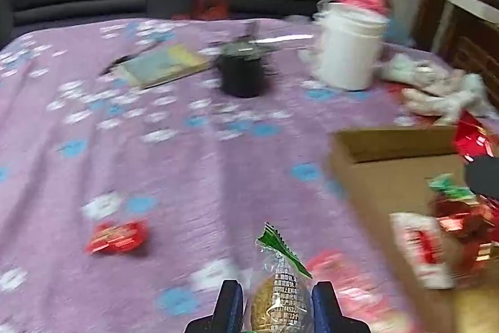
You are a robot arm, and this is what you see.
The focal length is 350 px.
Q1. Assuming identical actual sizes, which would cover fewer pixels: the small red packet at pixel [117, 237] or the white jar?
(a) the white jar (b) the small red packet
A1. a

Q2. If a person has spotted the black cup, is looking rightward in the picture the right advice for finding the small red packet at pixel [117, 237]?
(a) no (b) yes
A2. a

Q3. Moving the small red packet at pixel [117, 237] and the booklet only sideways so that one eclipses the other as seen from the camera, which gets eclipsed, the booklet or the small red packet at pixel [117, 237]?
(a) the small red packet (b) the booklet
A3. b

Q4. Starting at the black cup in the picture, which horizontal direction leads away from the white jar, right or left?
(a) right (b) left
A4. b

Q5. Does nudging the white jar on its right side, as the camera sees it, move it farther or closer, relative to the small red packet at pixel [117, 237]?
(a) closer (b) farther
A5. a

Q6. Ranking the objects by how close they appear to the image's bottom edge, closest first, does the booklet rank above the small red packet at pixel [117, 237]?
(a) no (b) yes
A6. a

